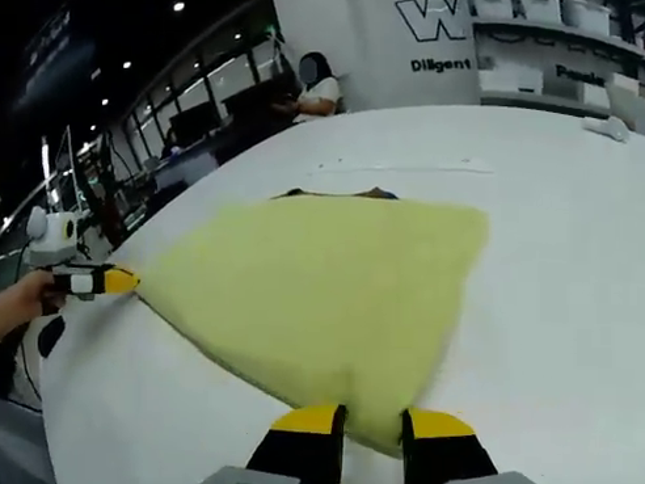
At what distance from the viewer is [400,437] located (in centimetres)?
9.8

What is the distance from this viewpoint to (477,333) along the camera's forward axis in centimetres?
13.2

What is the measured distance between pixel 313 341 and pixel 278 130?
2207 mm

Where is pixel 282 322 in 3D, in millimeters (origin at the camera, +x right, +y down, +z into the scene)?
(-27, 51, 172)

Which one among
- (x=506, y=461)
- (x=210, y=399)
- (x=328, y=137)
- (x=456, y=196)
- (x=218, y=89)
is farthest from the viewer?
(x=218, y=89)

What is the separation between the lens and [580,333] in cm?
10.1

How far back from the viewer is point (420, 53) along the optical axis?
1.94 m

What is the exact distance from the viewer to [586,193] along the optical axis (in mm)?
206

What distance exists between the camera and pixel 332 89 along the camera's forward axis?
76.29 inches

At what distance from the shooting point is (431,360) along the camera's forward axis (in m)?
0.12

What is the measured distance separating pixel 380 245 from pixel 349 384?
11.4 cm

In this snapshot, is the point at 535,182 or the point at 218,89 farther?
the point at 218,89

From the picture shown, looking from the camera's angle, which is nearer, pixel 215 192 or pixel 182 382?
pixel 182 382

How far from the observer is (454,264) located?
0.18 m

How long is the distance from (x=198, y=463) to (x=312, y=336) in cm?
11.0

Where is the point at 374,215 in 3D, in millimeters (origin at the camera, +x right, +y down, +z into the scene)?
(47, -24, 251)

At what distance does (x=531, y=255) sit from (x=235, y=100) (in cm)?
393.7

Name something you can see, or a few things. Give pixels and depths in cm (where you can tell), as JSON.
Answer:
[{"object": "white table", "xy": [615, 253]}, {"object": "garment", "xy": [327, 286], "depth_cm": 18.8}]
